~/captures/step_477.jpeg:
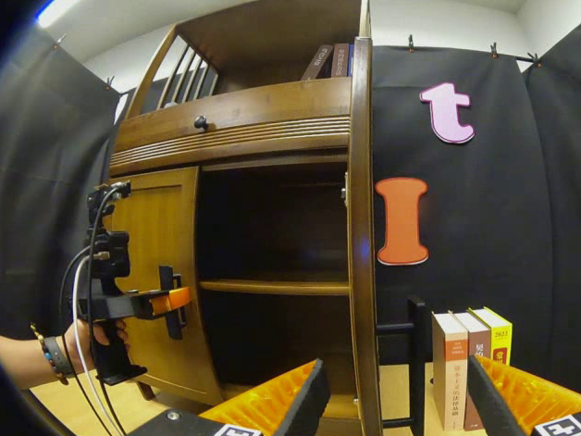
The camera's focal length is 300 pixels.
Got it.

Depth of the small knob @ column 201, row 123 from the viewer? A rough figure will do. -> 533 mm.
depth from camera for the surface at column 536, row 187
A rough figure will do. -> 749 mm.
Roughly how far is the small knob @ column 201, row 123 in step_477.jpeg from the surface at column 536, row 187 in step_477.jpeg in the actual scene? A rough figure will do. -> 1029 mm.
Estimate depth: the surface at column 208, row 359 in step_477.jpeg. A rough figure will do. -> 513 mm.
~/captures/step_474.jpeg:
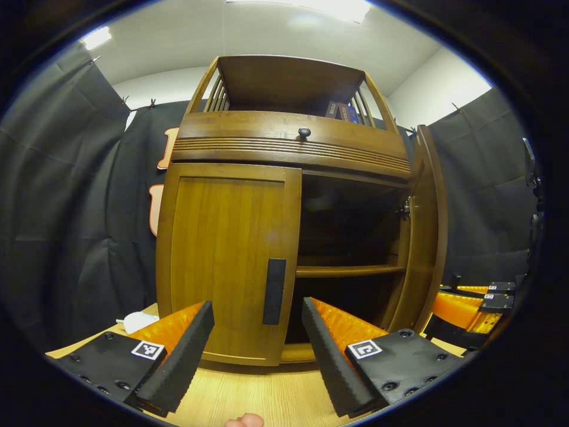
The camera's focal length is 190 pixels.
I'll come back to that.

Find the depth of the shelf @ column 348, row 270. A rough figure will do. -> 372 mm.
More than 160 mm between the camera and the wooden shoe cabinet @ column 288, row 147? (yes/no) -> Yes.
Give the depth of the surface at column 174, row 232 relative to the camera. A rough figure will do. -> 337 mm.
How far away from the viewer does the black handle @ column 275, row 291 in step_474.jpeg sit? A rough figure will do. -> 313 mm.
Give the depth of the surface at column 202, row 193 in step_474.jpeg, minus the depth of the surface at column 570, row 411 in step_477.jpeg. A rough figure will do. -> 308 mm.
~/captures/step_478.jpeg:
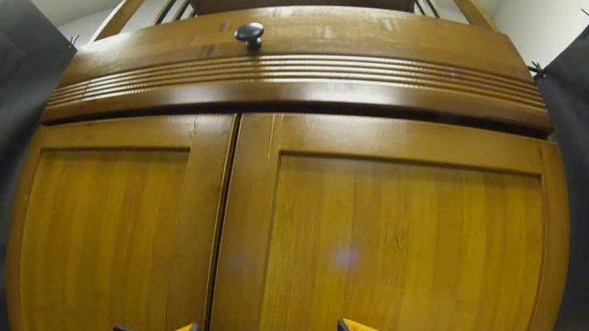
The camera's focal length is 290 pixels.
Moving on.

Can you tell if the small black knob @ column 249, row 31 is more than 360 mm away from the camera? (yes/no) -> No.
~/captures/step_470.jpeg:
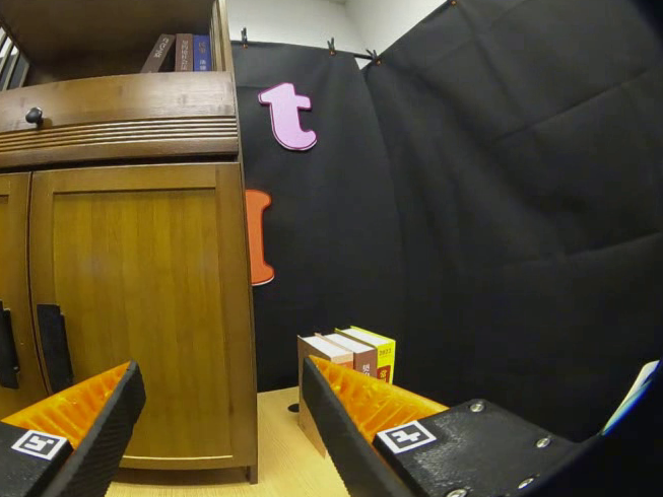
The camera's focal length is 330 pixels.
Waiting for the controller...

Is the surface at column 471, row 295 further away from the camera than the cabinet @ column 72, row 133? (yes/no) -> Yes.
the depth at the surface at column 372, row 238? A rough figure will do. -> 1091 mm.
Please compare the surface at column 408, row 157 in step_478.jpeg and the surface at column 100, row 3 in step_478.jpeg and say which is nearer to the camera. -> The surface at column 408, row 157 in step_478.jpeg.
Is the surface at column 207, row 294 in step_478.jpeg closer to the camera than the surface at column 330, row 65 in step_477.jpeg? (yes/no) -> Yes.
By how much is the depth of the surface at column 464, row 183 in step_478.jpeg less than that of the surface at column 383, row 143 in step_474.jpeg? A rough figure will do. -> 215 mm.
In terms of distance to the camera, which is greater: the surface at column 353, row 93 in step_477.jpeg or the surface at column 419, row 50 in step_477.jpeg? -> The surface at column 419, row 50 in step_477.jpeg.
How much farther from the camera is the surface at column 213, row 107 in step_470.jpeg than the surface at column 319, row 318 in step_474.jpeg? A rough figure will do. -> 275 mm.
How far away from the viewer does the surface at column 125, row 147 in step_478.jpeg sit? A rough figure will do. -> 242 mm.
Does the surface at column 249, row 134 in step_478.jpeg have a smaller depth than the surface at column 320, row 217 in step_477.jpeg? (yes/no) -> Yes.
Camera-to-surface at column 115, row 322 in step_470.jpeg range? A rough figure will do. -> 329 mm.
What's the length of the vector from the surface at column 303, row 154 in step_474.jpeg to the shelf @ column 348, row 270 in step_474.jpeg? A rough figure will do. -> 292 mm.
